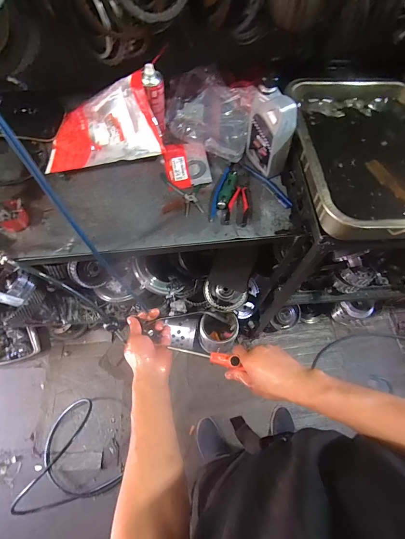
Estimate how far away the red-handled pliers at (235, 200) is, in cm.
78.6
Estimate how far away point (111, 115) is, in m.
0.756
